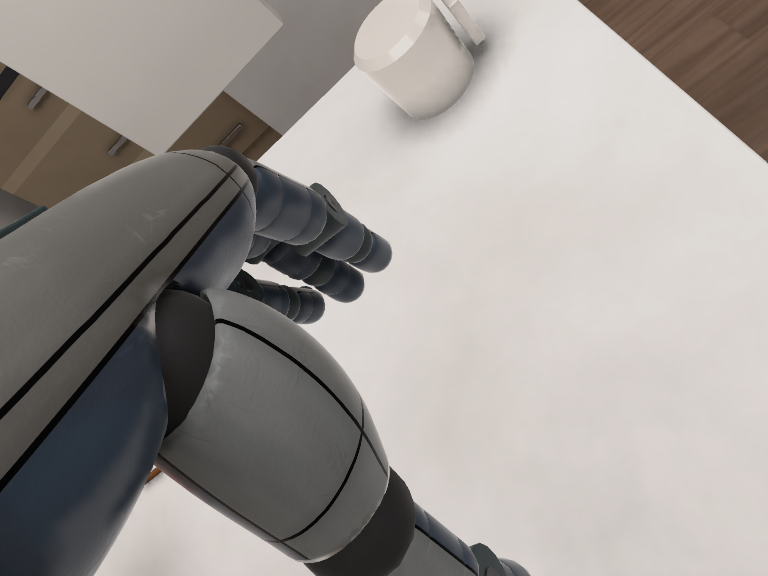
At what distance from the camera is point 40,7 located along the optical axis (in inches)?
37.34

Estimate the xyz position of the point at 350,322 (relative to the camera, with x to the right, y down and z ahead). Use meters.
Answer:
(-0.033, 0.034, 0.572)

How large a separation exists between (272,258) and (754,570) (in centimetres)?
30.5

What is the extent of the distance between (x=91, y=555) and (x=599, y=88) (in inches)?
20.41

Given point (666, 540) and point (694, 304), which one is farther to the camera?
point (694, 304)

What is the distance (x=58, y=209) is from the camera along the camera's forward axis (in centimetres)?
8.7

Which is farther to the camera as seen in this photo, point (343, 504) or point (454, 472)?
point (454, 472)

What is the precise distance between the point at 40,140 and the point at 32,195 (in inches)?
8.70

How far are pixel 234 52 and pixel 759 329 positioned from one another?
1.01 metres

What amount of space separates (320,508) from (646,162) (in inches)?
16.75

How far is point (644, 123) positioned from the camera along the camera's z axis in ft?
1.48

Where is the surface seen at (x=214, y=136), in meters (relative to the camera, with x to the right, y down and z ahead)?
(-0.566, -0.506, 1.940)

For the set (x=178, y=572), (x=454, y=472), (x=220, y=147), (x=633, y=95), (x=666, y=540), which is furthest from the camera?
(x=178, y=572)

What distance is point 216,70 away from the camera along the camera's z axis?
1103mm

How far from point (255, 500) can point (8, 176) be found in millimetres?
2152

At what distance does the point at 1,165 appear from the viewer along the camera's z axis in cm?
181.4

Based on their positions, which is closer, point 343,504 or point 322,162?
point 343,504

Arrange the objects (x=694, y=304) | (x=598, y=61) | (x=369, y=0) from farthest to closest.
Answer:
(x=369, y=0) → (x=598, y=61) → (x=694, y=304)

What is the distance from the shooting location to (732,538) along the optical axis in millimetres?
318

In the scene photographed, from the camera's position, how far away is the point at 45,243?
75mm

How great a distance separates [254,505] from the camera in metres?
0.09

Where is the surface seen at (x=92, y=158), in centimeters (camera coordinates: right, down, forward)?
(-94.3, -41.9, 187.9)

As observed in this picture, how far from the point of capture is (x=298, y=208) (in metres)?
0.15
